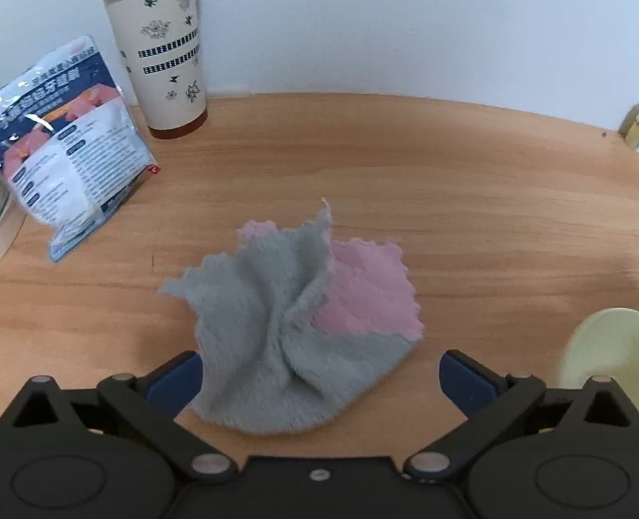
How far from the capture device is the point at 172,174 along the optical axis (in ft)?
1.000

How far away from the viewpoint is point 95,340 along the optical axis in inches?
8.68

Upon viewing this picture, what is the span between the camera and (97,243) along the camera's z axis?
0.869ft

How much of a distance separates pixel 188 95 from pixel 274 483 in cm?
33.0

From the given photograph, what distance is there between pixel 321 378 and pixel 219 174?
0.636 feet

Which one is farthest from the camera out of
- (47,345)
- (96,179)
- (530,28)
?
(530,28)

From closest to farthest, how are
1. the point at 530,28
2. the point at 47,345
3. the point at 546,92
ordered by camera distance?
the point at 47,345 < the point at 530,28 < the point at 546,92

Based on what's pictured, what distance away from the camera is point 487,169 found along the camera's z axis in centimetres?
31.0

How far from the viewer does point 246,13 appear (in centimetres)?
29.5

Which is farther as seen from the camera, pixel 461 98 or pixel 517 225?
pixel 461 98

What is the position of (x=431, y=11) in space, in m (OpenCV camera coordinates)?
(0.105, -0.232, 0.289)

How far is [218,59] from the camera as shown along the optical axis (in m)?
0.335

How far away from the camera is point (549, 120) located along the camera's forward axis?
364mm

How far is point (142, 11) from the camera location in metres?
0.217

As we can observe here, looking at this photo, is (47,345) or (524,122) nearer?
(47,345)

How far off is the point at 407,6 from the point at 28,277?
0.409 meters

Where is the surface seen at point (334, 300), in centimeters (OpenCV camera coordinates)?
(0.9, 2.5, 23.0)

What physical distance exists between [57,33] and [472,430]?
0.465 m

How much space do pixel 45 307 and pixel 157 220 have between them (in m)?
0.115

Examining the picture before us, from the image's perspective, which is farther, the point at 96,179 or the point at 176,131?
the point at 176,131

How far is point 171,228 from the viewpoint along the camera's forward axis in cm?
27.2

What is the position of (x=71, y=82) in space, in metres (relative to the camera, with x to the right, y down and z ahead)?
(-0.195, -0.140, 0.226)

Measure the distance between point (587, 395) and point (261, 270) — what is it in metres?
0.173
